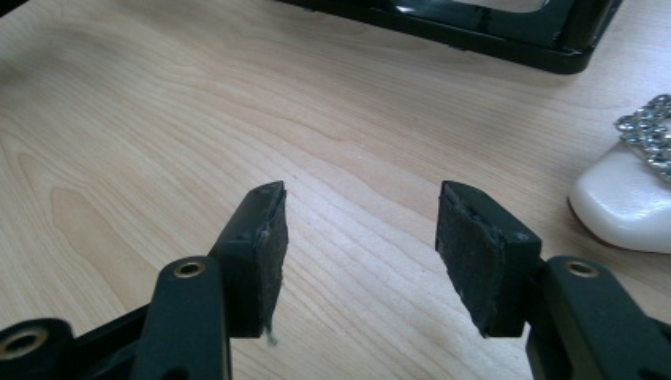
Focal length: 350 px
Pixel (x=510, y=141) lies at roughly 179 mm from the camera.
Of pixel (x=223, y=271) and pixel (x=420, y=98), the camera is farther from pixel (x=420, y=98).
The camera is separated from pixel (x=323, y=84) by 231 mm.
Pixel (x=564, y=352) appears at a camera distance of 63 mm.
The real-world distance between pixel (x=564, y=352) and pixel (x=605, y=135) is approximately 153 mm.
